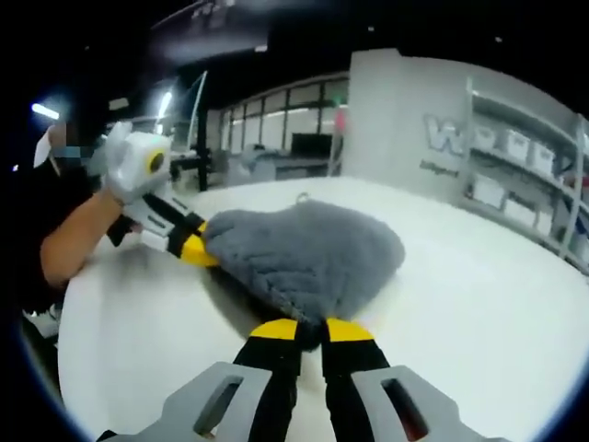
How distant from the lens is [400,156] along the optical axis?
2247mm

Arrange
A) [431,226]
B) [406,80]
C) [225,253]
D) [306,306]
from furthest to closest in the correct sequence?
[406,80]
[431,226]
[225,253]
[306,306]

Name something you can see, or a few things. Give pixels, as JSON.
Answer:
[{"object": "towel", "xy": [308, 253]}]

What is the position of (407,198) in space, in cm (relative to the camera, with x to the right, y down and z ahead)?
(41.5, -12.8, 73.0)

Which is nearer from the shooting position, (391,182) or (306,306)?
(306,306)

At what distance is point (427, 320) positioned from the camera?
0.16m

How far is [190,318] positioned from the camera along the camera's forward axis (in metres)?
0.14

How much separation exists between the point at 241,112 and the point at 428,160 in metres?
5.12

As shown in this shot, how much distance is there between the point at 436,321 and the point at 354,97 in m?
2.95

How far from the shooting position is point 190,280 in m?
0.19

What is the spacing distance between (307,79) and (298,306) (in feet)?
14.29

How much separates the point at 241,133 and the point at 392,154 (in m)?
4.56

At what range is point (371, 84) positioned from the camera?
206.6cm

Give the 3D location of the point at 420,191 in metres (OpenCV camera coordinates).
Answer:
(1.472, -0.498, 2.214)

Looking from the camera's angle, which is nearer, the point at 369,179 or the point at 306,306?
the point at 306,306

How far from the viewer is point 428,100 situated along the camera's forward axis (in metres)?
1.75

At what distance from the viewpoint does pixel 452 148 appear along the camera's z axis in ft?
5.78

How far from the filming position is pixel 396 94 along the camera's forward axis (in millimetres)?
1939
